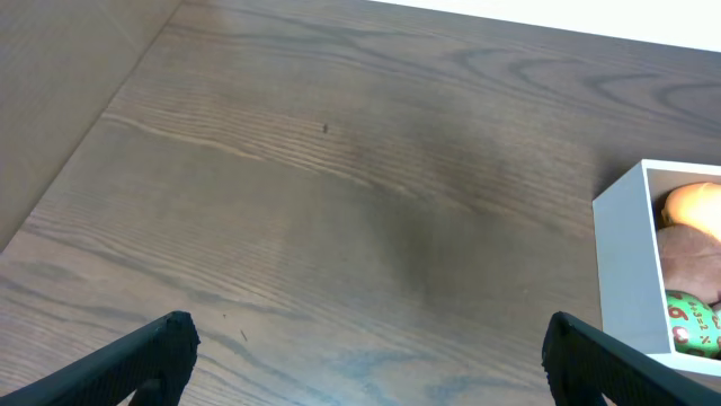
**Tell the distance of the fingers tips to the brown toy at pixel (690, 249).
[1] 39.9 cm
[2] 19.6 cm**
1

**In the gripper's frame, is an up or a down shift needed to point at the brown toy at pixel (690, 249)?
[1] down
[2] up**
1

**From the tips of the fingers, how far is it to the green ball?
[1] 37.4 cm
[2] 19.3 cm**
1

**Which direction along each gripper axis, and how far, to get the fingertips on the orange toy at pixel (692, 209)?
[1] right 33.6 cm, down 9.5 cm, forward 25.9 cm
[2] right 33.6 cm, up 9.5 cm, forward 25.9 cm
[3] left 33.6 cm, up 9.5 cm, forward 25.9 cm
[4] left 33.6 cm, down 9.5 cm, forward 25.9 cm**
1

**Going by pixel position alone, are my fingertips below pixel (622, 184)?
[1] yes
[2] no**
1

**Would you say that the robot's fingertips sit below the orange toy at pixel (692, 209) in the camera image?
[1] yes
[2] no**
1

